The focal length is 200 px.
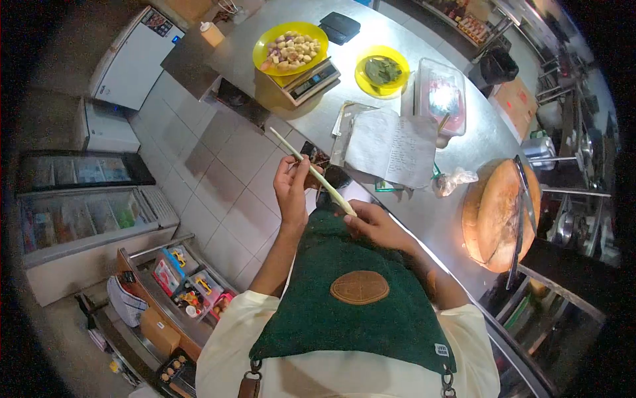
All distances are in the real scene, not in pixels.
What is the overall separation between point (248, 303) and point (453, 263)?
2.253 feet

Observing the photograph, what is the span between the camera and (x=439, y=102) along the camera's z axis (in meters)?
0.455

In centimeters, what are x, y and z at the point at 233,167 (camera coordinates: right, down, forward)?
(-65.8, -25.6, 149.8)

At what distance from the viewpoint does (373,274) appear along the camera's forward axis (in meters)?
0.296

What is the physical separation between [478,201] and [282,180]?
54.8 centimetres

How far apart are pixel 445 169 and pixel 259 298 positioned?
61.5 cm

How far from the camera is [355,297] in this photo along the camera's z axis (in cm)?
24.4

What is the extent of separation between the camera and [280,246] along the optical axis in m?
0.378

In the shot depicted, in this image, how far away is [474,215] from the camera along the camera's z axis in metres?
0.472

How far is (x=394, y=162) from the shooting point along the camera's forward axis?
54.7 cm

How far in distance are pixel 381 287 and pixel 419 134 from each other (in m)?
0.421

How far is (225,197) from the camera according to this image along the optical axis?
156.4 cm

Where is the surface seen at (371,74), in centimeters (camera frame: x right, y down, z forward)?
(17.0, -39.1, 52.5)

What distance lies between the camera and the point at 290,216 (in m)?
0.375

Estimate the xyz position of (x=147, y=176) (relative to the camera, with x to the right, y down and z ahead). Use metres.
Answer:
(-1.888, -0.267, 1.668)

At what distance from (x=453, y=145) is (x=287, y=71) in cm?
55.7

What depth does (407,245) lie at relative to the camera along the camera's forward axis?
0.362m
